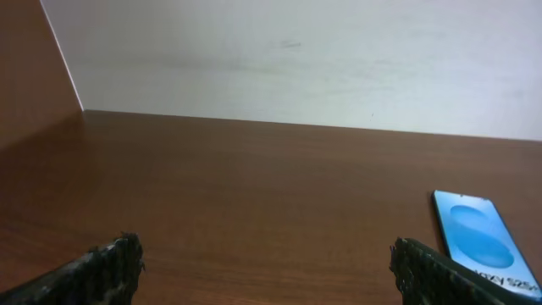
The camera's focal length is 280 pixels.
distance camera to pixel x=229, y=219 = 35.7 cm.
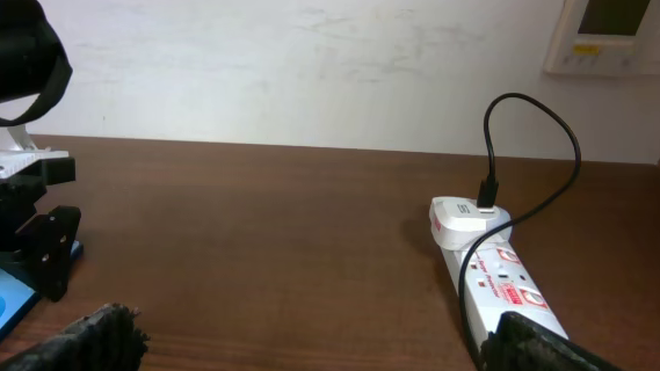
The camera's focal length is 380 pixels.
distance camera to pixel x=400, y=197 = 49.5 cm.
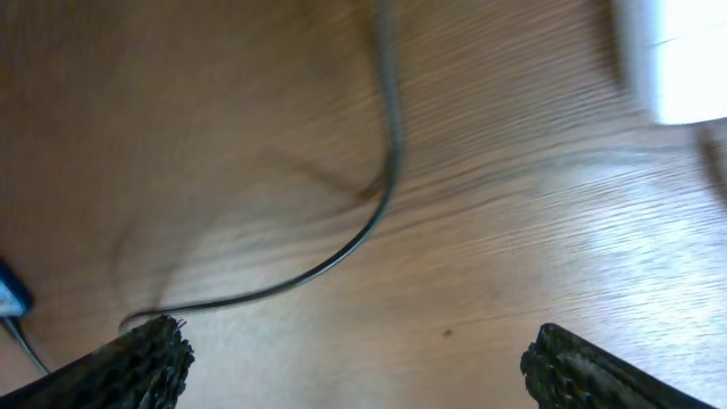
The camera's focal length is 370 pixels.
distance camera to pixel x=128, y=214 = 22.2 cm.
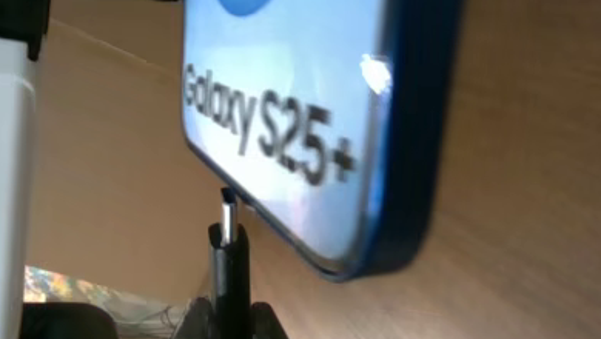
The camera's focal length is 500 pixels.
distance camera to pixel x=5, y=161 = 22.6 cm.
